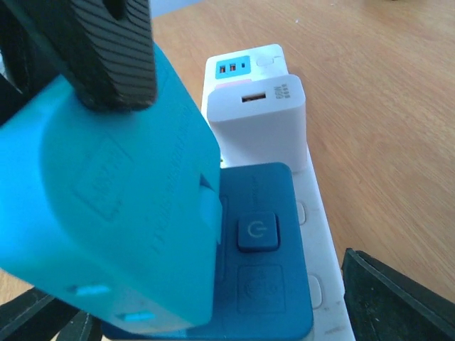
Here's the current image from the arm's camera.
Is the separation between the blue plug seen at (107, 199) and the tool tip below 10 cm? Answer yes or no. Yes.
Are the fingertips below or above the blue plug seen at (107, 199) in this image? Below.
